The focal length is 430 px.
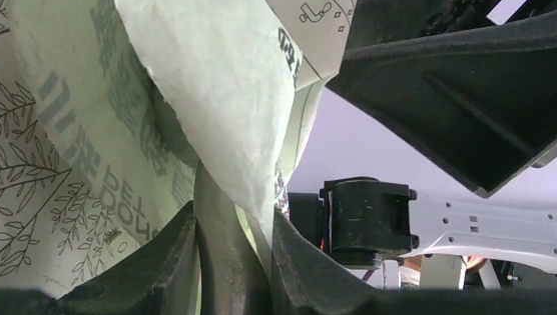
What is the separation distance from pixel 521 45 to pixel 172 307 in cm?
13.7

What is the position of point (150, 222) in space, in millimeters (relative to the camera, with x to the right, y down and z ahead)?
(-39, 20, 129)

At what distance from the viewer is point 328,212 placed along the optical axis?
44.5cm

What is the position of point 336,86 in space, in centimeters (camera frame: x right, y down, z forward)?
(2.0, -2.6, 15.9)

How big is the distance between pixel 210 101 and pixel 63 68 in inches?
1.26

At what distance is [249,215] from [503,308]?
0.223 ft

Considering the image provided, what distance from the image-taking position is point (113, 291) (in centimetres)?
7.1

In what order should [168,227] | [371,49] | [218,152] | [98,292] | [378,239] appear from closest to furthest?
[98,292]
[218,152]
[168,227]
[371,49]
[378,239]

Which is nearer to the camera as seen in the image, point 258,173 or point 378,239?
point 258,173

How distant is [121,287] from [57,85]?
4.5 centimetres

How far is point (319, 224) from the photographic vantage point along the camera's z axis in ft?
1.461

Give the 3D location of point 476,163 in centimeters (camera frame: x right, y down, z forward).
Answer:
(7.7, 0.2, 17.6)

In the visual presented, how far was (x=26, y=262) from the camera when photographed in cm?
10.4

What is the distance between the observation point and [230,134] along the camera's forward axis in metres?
0.091

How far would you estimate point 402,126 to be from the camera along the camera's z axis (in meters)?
0.170

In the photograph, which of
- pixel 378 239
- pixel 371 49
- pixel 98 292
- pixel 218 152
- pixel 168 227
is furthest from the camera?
pixel 378 239

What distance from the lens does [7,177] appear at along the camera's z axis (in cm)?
9.6

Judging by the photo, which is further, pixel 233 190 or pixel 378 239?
pixel 378 239

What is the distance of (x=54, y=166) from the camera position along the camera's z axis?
0.376ft

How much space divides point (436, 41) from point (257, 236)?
99 mm

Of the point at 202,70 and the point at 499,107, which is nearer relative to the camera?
the point at 202,70

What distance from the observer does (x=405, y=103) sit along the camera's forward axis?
0.164 meters

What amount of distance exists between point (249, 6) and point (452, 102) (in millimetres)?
96
